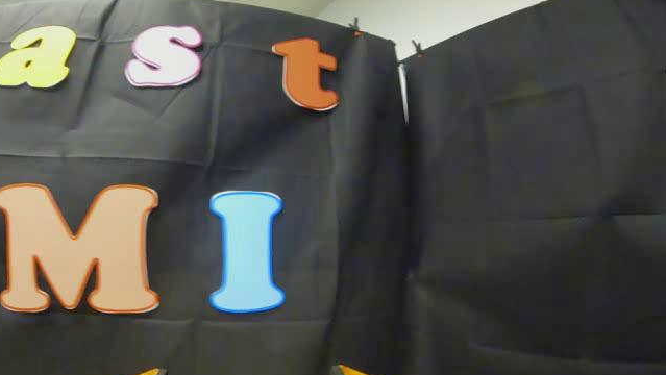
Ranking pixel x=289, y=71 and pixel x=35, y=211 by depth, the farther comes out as pixel x=289, y=71.
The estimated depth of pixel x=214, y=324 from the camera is 694 millimetres.
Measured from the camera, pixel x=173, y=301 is 663 millimetres away.
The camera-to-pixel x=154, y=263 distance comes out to 669 millimetres.
